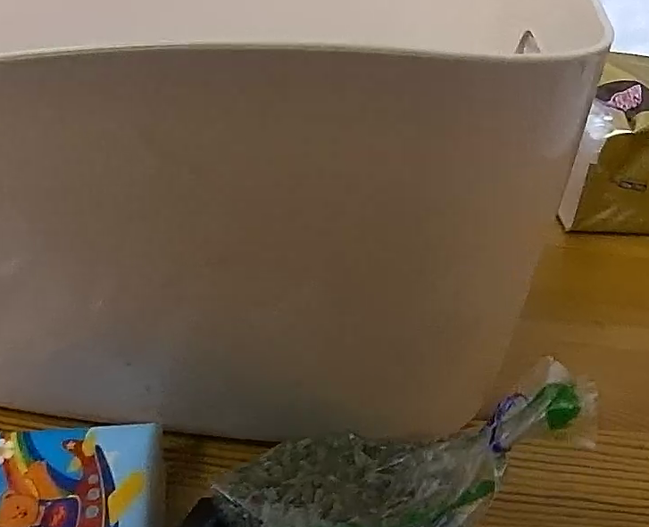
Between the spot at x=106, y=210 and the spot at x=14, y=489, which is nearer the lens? the spot at x=106, y=210
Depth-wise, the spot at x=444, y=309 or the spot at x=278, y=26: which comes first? the spot at x=444, y=309
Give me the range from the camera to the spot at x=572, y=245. 26.5 cm
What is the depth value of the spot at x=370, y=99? 10.1 cm
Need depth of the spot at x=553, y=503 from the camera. 16.7 cm
